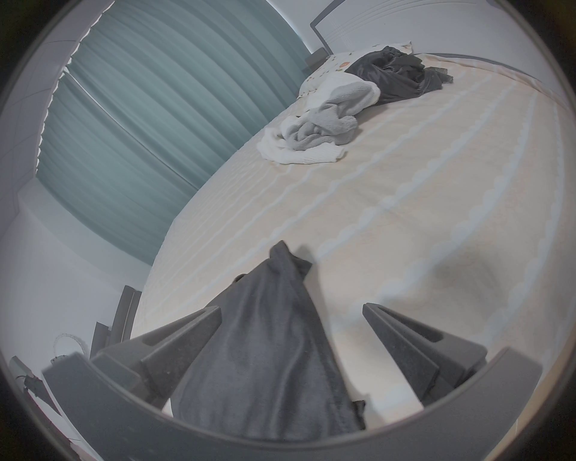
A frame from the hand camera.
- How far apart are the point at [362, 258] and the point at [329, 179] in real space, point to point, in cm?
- 14.3 cm
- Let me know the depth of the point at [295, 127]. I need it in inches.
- 12.0 in
